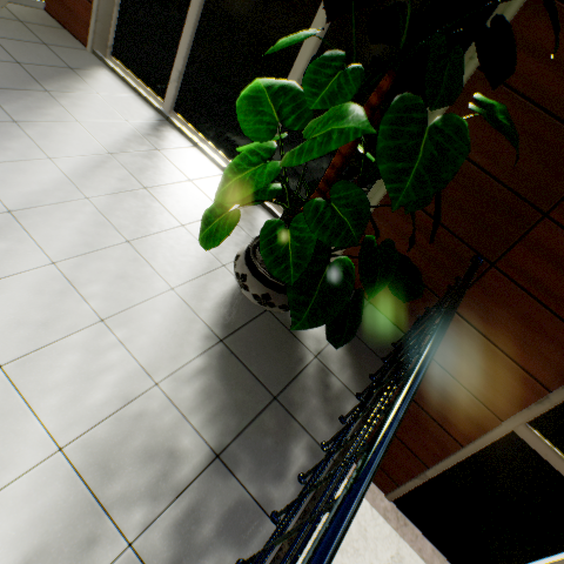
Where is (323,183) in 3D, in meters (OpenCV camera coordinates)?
(0.26, -0.61, 2.27)

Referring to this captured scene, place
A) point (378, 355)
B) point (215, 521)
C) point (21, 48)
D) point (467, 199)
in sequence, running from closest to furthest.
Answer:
1. point (215, 521)
2. point (467, 199)
3. point (378, 355)
4. point (21, 48)

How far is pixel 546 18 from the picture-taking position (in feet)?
6.76

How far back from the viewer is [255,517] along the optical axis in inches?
75.6

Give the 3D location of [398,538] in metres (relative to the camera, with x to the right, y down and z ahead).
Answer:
(1.22, 2.62, 4.02)

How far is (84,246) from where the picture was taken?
256 centimetres

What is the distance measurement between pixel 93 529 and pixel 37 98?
11.6 feet

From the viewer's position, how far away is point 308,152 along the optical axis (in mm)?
1496

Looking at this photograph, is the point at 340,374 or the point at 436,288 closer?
the point at 340,374

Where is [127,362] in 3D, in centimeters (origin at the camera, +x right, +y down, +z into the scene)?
(-84, 43, 216)

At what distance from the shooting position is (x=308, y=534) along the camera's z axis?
123 cm

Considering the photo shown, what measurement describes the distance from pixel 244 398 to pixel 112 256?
1295 millimetres

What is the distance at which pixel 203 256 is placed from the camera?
9.76 ft

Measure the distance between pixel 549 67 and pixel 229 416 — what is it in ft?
9.37

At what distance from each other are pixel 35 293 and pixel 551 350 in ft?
11.4

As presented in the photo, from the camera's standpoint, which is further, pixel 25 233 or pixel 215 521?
pixel 25 233

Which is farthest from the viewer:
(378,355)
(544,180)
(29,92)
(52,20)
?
(52,20)

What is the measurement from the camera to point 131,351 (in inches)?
87.0

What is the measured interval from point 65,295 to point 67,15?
14.1ft

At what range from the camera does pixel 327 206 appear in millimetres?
1828

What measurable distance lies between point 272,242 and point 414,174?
80 centimetres

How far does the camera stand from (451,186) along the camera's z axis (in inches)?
107

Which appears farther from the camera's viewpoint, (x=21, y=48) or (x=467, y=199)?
(x=21, y=48)
